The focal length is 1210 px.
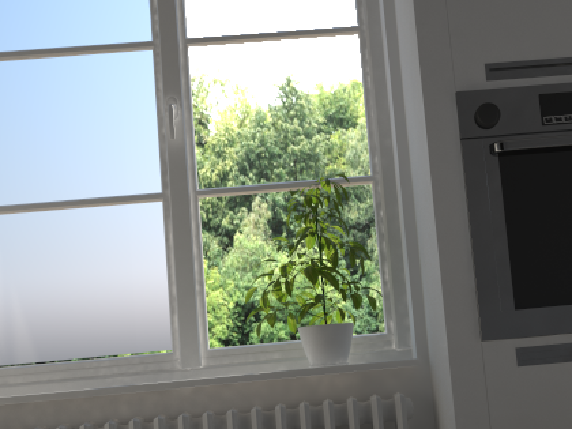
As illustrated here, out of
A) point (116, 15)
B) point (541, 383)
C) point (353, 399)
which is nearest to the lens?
point (541, 383)

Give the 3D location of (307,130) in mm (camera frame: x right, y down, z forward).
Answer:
(221, -871, 12437)

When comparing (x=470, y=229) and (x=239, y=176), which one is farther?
(x=239, y=176)

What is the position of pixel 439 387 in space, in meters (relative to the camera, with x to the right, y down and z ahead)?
(0.40, 0.45, 3.13)

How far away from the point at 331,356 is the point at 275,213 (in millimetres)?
8915

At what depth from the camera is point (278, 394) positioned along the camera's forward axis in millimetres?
3355

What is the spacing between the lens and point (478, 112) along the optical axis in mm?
2882

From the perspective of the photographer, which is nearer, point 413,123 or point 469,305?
point 469,305

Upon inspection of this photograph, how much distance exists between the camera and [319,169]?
12.4m

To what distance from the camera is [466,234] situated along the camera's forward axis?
9.47ft

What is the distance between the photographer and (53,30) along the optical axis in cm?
370

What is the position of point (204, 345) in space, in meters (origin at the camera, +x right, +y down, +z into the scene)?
(-0.23, 0.38, 3.55)

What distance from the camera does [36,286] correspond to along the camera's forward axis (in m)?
3.60

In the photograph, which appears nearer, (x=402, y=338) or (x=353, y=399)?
(x=353, y=399)

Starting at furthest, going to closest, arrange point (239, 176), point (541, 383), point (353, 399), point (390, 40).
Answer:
point (239, 176), point (390, 40), point (353, 399), point (541, 383)

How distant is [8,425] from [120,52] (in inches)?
44.8

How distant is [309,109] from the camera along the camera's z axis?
1248 cm

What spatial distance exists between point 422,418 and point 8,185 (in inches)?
54.9

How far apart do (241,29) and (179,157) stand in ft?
29.5

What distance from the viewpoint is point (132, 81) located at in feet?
12.1

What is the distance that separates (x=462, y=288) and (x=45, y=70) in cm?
153

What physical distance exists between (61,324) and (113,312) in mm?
152

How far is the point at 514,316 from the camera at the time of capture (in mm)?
2843
